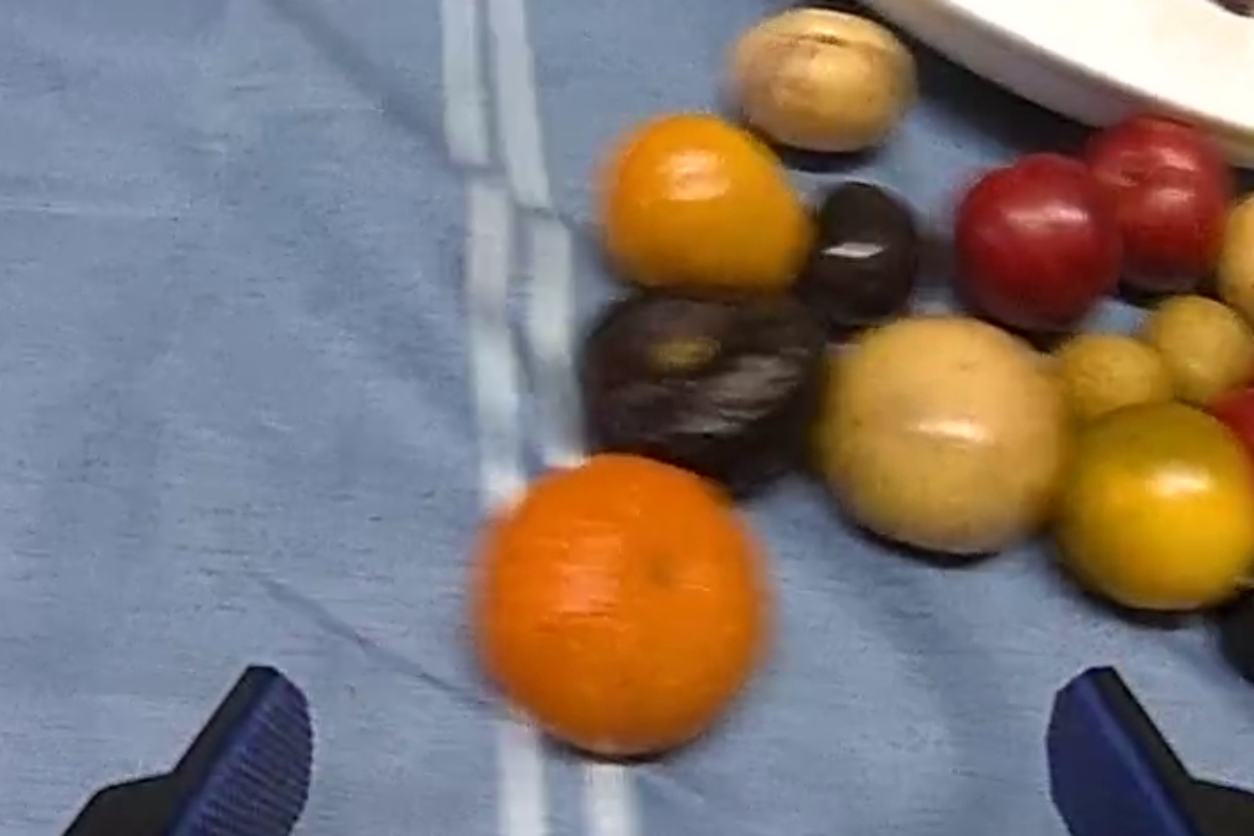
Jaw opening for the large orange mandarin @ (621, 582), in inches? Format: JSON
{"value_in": 1.7}

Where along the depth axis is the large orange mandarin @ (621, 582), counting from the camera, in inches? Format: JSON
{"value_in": 5.8}

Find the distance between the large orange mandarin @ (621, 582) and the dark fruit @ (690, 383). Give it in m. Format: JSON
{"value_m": 0.043}

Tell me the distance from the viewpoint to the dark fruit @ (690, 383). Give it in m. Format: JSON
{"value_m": 0.179}

